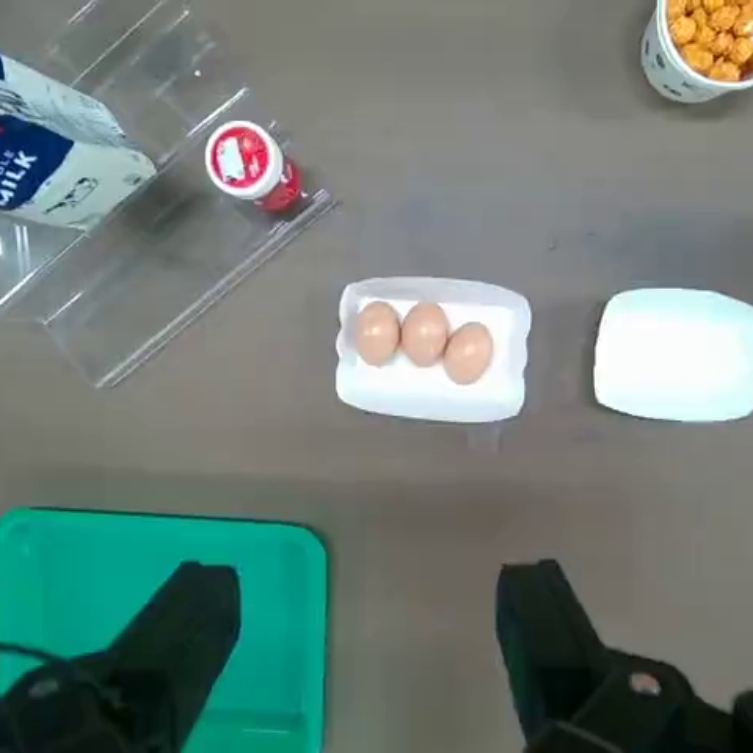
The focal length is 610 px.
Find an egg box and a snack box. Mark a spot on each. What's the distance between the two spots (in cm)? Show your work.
Egg box: pixel (432, 397), depth ≈ 56.2 cm
Snack box: pixel (681, 353), depth ≈ 54.3 cm
Gap in the image plane ≈ 22.7 cm
Depth gap = 56.2 - 54.3 = 1.9 cm
Straight-line distance = √(gap in the image plane² + depth gap²) = √(22.7² + 1.9²) = 22.8 cm
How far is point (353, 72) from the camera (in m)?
0.548
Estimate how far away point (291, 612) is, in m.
0.613
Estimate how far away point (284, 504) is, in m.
0.604
